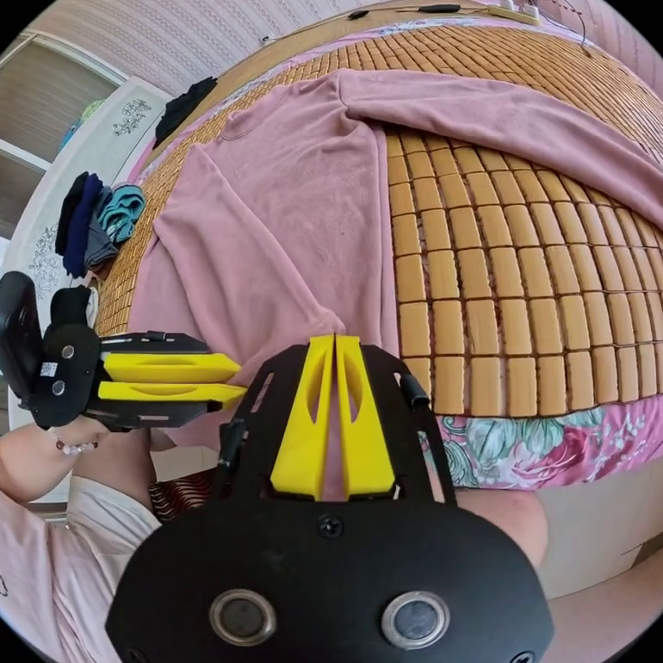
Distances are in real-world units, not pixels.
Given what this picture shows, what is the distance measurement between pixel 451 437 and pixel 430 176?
26.0 cm

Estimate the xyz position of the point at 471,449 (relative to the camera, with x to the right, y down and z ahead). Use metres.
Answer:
(0.116, 0.097, 0.166)

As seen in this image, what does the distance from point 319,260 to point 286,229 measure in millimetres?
76

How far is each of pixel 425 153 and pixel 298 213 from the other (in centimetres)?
17.2

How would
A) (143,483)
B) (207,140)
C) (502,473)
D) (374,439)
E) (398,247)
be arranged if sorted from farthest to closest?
1. (207,140)
2. (143,483)
3. (398,247)
4. (502,473)
5. (374,439)

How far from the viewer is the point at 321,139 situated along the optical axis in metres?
0.300

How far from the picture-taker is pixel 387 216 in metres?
0.227

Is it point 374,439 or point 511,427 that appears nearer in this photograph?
point 374,439

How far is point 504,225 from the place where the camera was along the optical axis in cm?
17.9

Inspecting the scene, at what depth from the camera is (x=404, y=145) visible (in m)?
0.241

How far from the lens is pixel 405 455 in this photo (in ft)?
0.210

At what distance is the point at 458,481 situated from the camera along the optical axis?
0.169 metres

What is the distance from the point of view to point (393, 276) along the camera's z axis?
8.21 inches

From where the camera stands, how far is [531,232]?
166 millimetres

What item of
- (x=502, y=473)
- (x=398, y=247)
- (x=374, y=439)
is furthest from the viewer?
(x=398, y=247)

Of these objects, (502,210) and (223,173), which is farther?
(223,173)

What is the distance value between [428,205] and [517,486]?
282mm

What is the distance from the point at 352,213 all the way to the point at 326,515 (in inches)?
10.13

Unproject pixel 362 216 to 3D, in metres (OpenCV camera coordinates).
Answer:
(0.032, -0.119, 0.233)

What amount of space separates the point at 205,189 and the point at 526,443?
63.2cm

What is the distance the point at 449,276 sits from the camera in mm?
195

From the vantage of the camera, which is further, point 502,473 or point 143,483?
point 143,483

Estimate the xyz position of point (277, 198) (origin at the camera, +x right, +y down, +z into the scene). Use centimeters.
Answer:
(-7.6, -18.8, 30.8)
